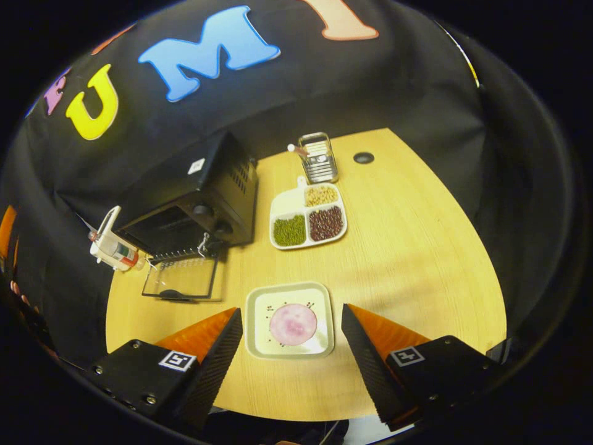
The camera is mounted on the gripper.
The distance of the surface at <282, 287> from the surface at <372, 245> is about 19.0cm.
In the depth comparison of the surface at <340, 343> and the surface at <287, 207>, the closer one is the surface at <340, 343>.
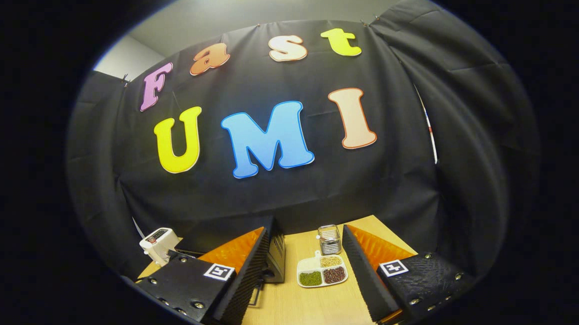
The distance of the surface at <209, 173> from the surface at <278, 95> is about 49.9cm.
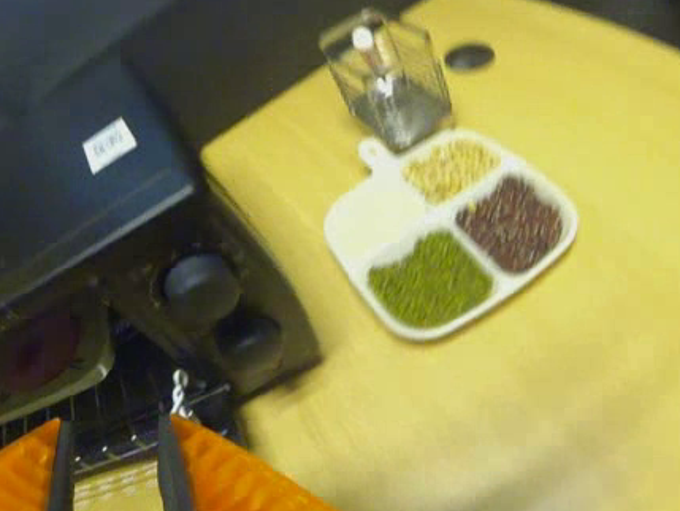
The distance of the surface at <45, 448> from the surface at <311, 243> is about 33.6cm.
